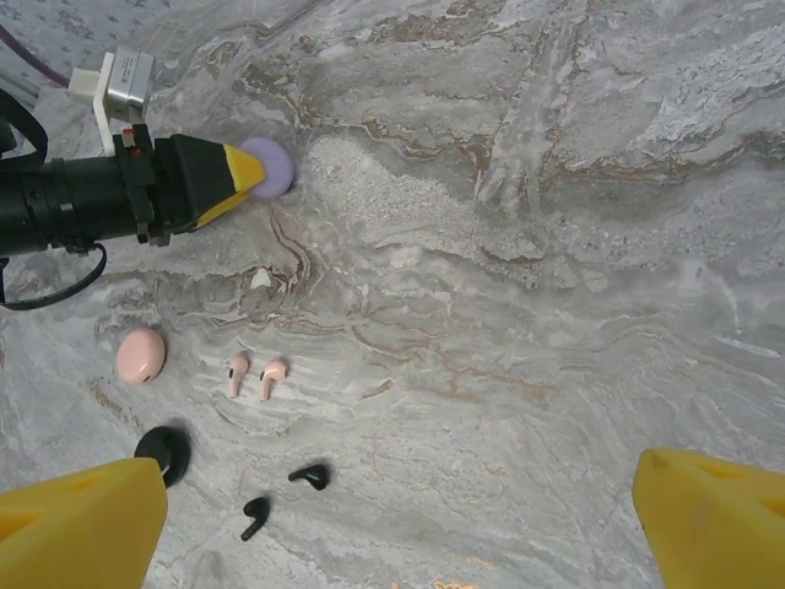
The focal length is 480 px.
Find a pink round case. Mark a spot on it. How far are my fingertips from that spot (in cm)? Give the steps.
Where the fingertips would meet: at (399, 476), depth ≈ 9.3 cm
Pink round case: at (141, 356), depth ≈ 41.1 cm
Forward = object depth - fingertip depth = 41.1 - 9.3 = 31.8 cm
Right of the fingertips ≈ -21.9 cm
Down from the fingertips ≈ 1.8 cm
Straight-line distance = √(forward² + right² + down²) = √(31.8² + (-21.9)² + 1.8²) = 38.7 cm
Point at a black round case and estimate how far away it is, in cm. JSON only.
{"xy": [164, 453], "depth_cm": 36.5}
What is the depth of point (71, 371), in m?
0.489
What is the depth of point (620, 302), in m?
0.258
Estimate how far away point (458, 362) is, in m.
0.293
